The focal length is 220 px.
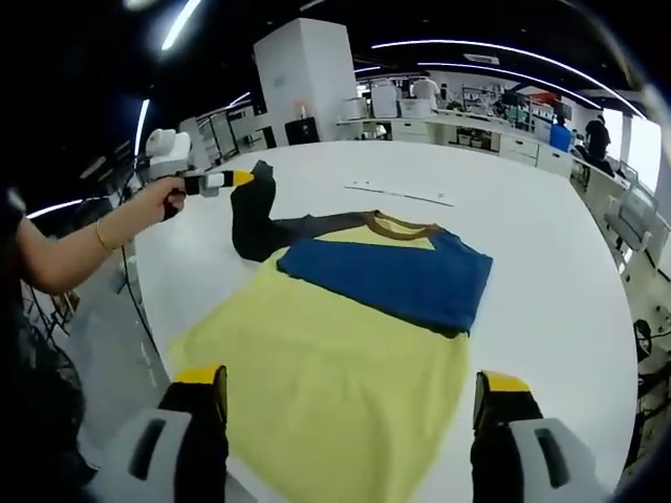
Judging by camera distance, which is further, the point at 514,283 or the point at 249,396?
the point at 514,283

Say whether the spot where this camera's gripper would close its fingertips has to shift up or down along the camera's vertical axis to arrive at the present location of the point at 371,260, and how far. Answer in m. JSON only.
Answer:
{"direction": "up", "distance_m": 0.067}

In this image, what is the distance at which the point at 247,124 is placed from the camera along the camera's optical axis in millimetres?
4615

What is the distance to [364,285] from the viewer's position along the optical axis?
293mm

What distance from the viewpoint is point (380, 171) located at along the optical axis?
63.3 centimetres

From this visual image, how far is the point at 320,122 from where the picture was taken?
2316mm

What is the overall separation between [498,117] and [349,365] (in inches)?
229.44

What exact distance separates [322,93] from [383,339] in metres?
3.01

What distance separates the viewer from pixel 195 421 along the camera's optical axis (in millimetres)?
50

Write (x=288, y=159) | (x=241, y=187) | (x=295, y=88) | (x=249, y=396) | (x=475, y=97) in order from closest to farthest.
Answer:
1. (x=249, y=396)
2. (x=241, y=187)
3. (x=288, y=159)
4. (x=295, y=88)
5. (x=475, y=97)

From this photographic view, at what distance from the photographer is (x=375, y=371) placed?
0.677ft

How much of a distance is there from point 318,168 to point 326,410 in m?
0.78

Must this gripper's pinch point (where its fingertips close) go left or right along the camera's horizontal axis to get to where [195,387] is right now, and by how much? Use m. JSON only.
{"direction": "left", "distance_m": 0.077}

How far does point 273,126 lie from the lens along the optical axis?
265.8 cm

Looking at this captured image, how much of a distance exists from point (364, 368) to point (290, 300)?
14.1 cm

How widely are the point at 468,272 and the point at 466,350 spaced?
0.391 ft

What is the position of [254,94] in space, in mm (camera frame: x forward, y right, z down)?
(2344, -1399, -2613)

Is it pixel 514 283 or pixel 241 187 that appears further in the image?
pixel 241 187

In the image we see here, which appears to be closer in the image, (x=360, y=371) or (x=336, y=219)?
(x=360, y=371)

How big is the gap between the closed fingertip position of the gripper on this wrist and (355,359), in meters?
0.10

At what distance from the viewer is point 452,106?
3720mm

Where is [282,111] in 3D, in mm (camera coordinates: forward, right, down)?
(2408, -896, -2174)

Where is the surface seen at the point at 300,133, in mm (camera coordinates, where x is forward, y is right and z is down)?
(2339, -582, -1674)

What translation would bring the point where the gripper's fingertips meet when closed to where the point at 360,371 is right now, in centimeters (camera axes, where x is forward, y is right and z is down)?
(8.2, 0.2, 5.0)

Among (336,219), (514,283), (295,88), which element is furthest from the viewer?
(295,88)

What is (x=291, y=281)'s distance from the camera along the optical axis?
32.3cm

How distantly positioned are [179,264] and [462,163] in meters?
0.91
